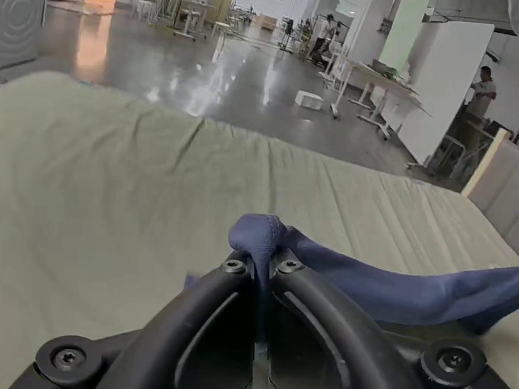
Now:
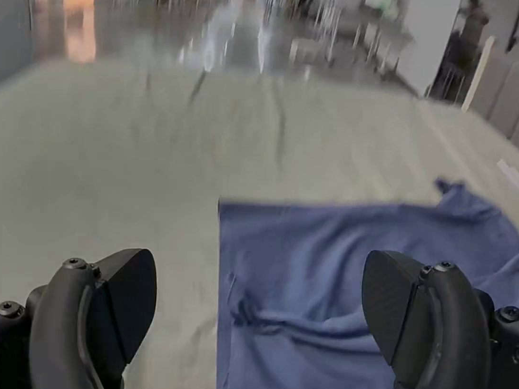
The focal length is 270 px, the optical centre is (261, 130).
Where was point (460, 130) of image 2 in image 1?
[457, 225]
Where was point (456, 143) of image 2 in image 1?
[452, 242]
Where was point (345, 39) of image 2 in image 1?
[352, 92]
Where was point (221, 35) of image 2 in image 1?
[231, 66]
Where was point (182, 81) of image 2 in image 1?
[173, 131]
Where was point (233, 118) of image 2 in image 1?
[219, 193]
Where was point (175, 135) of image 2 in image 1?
[150, 206]
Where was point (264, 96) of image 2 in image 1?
[258, 167]
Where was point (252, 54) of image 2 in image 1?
[257, 91]
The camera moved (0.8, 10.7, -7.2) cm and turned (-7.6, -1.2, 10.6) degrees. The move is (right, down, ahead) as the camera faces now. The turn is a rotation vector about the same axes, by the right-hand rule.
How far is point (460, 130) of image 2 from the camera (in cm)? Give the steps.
In image 1: (457, 225)
Lens distortion: too large to triangulate
Estimated depth ≈ 90.9 cm
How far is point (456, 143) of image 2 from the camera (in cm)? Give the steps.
In image 1: (452, 242)
Lens distortion: too large to triangulate
Estimated depth ≈ 79.2 cm
